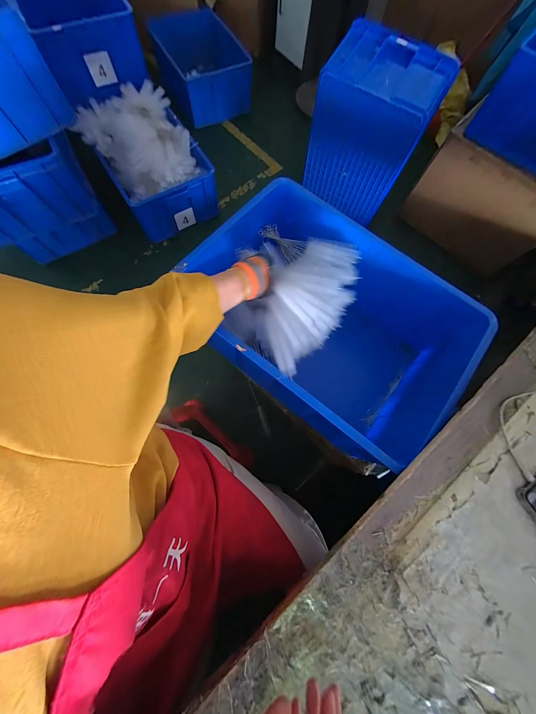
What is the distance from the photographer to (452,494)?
389 millimetres

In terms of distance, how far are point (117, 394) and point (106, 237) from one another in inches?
51.48

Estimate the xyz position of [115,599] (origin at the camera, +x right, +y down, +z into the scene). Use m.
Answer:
(-0.102, 0.162, 0.164)

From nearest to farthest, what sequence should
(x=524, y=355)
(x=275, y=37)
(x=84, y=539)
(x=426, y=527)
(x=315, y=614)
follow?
(x=84, y=539) < (x=315, y=614) < (x=426, y=527) < (x=524, y=355) < (x=275, y=37)

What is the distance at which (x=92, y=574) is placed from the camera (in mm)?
154

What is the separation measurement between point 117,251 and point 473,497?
160.7 centimetres

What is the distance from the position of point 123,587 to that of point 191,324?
0.274 m

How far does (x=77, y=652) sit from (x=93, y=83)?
1.885m

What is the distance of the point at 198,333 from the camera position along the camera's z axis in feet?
1.221

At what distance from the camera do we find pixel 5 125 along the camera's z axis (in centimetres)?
73.7

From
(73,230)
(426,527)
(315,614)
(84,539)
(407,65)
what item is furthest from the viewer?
(73,230)

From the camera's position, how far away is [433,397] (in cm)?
51.5

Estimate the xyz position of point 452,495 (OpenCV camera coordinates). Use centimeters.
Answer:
(29.2, 22.0, 38.9)

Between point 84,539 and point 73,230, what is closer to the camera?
point 84,539

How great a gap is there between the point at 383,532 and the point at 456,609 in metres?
0.128

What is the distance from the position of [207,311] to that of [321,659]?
492mm

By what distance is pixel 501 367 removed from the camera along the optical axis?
45.9 centimetres

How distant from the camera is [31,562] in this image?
0.127 metres

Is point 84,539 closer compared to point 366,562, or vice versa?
point 84,539

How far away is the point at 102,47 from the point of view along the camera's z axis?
1035 millimetres

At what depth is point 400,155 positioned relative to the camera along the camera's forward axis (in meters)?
0.905

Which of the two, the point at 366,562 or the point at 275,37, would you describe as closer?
the point at 366,562

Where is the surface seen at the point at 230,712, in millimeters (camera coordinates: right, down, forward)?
(-48, 453, 312)
